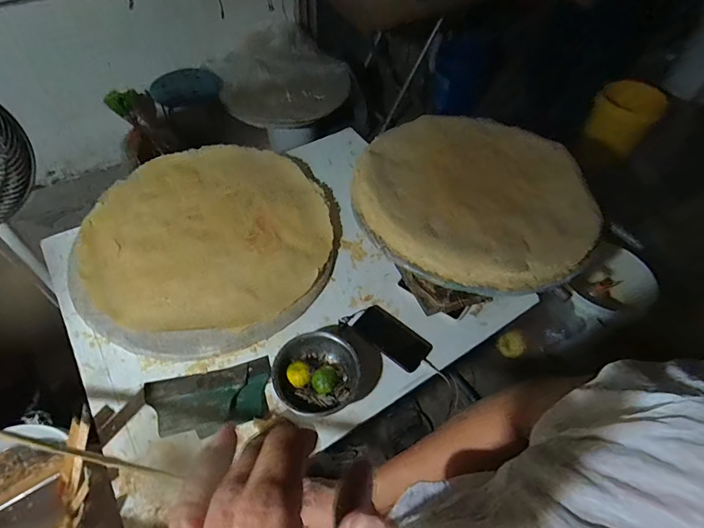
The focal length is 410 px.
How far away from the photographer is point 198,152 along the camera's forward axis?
119.1 centimetres

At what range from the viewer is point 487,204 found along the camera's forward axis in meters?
1.101

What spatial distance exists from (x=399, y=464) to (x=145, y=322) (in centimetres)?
63.7

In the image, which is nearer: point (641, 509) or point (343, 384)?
point (641, 509)

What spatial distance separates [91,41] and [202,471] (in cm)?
227.5

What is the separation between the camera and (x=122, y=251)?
0.945 metres

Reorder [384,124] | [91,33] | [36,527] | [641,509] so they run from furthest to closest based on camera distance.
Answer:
[384,124] → [91,33] → [36,527] → [641,509]

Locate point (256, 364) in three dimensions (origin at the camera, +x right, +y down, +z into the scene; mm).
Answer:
(-201, 210, 839)

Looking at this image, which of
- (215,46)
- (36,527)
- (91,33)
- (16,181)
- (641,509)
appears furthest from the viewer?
(215,46)

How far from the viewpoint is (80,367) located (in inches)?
31.51

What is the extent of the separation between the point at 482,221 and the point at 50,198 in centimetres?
213.2

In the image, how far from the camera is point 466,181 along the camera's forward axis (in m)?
1.135

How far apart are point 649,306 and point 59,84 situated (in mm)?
2559

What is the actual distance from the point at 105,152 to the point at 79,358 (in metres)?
1.684

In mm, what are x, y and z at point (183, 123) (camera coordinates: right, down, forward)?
(-864, -717, 2041)

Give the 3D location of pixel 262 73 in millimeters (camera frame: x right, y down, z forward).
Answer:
(-473, -1003, 2134)

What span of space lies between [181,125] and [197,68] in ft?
0.944

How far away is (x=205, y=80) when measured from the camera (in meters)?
1.949

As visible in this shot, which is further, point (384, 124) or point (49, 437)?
point (384, 124)

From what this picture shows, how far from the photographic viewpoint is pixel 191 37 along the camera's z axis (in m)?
1.942

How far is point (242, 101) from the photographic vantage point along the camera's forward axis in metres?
1.992

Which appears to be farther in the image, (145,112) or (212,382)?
(145,112)

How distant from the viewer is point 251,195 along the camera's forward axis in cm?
110.4
